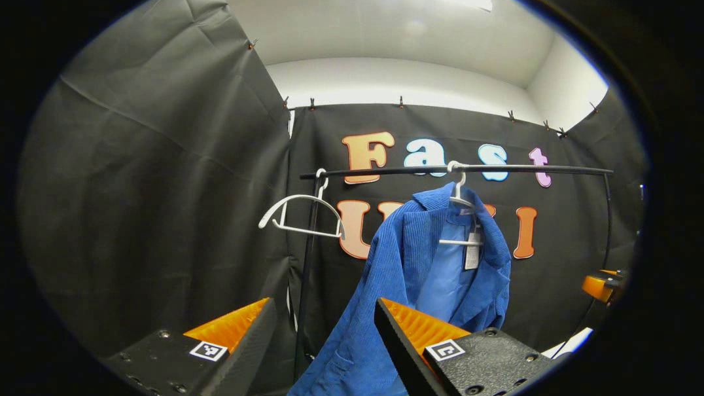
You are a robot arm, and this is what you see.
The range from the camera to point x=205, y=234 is 0.472 m.
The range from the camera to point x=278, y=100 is 0.978 m.
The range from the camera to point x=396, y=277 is 0.289 m.
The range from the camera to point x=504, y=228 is 0.856 m.
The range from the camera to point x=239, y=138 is 0.648 m.
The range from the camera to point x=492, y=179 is 0.932 m.
